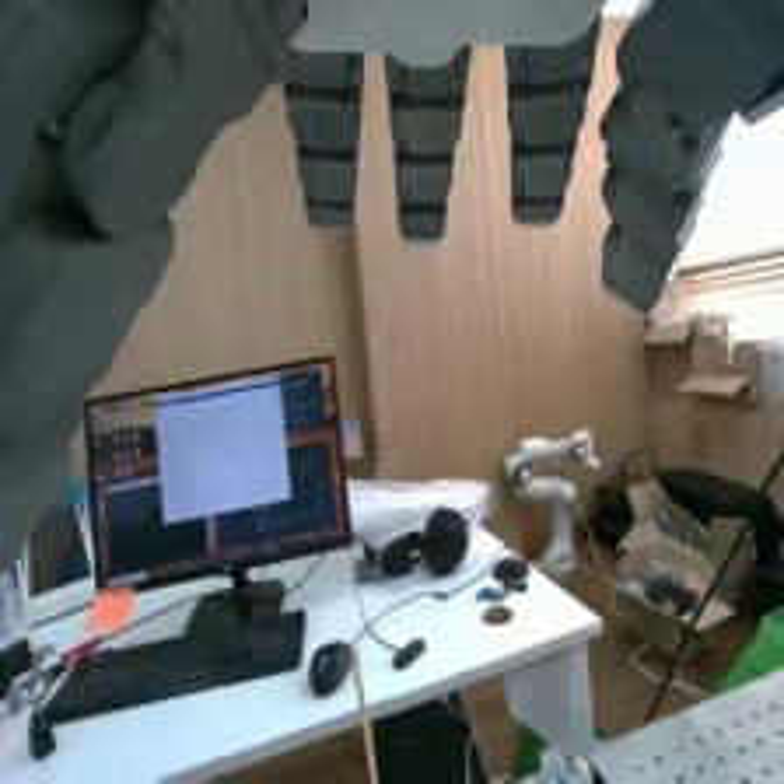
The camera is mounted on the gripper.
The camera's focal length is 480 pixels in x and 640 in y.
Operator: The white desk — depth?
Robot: 83.9 cm
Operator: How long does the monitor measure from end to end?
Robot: 53.0 cm
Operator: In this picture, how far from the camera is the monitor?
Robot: 103.7 cm
